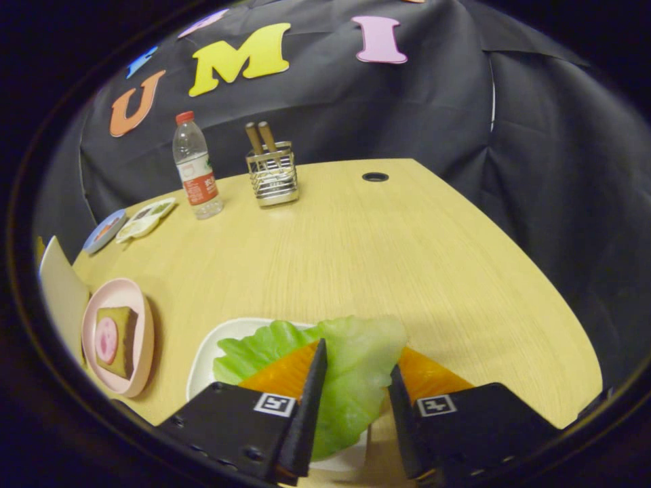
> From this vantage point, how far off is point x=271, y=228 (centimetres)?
about 31.5 centimeters
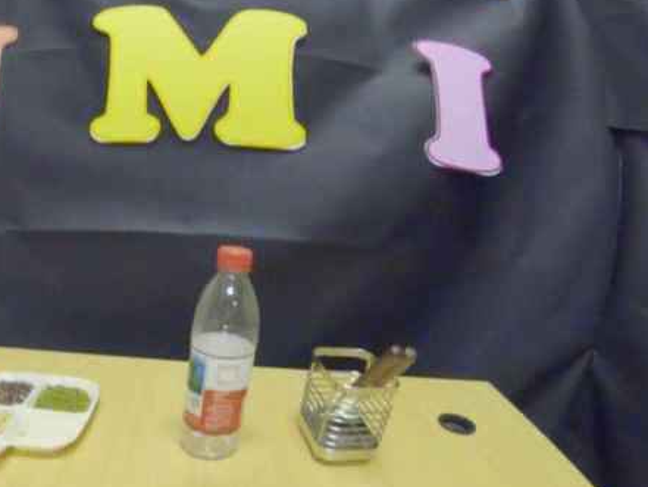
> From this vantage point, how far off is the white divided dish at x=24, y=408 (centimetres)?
about 41.4 centimeters
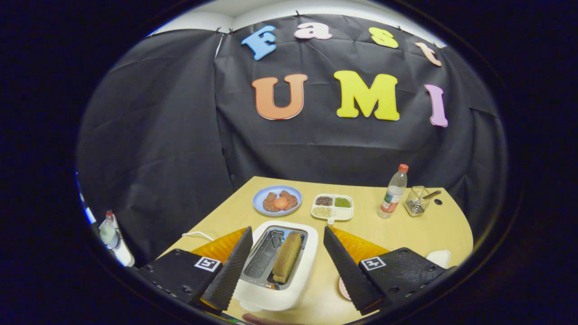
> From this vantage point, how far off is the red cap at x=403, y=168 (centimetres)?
about 35.5 centimeters
